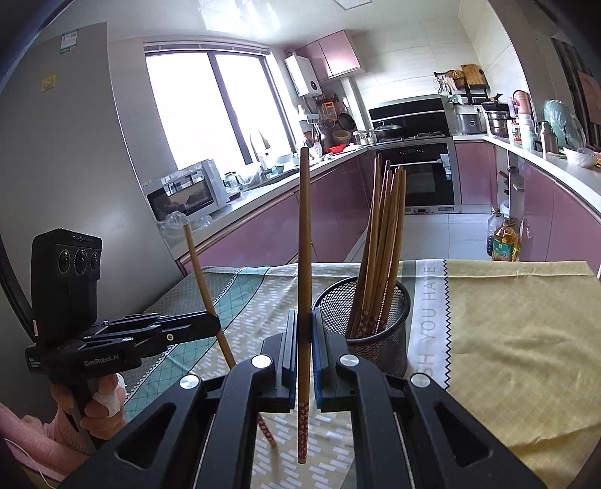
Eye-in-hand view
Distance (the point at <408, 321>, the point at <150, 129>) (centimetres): 154
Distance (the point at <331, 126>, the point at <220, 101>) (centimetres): 143
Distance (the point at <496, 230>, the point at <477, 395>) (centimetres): 155
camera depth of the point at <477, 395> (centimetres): 15
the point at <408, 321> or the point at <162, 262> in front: point at <408, 321>
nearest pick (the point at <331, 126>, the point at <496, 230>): point at <496, 230>
